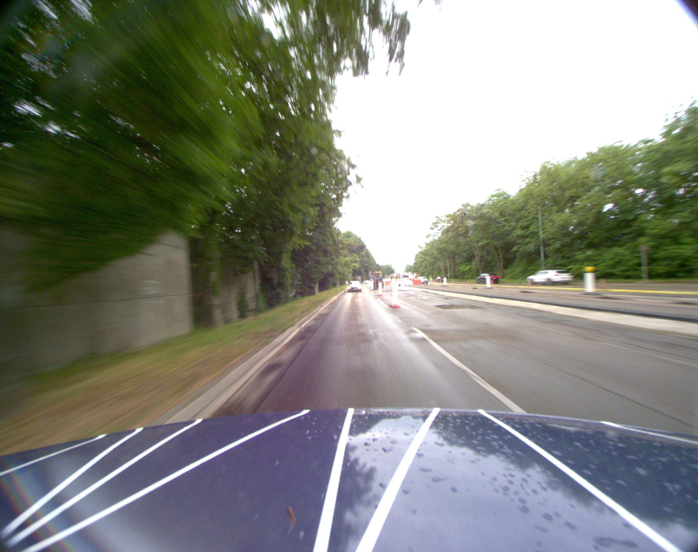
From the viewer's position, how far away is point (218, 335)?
8.08 m

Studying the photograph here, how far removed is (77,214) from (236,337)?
445 cm

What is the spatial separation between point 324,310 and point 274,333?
6.70 metres

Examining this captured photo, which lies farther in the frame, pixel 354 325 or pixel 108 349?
pixel 354 325

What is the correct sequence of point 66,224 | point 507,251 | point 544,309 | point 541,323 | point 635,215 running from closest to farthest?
1. point 66,224
2. point 541,323
3. point 544,309
4. point 635,215
5. point 507,251

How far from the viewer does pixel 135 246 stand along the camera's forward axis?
6.65 metres

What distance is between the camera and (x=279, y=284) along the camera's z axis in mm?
18840

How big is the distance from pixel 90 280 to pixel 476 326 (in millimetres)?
10378

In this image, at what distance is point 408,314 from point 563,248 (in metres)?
28.5

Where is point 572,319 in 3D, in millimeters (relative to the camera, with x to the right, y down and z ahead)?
(7801, 1527, 8677)

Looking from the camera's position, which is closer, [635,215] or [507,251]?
[635,215]

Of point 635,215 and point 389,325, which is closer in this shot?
point 389,325

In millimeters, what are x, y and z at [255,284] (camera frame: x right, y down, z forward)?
(-5241, 480, 14235)

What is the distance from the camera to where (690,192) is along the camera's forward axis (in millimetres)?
23419

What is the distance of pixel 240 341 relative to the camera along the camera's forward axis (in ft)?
21.6

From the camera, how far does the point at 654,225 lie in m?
20.2

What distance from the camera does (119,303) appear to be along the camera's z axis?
632cm

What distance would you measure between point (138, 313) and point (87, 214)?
256 centimetres

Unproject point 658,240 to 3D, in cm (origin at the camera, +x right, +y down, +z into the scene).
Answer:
(2666, -301, 2151)

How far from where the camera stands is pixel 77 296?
5.73 metres

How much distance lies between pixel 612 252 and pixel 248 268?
3175cm

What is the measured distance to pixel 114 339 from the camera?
6.13 meters

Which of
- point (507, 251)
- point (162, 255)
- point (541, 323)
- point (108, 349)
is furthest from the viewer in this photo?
point (507, 251)
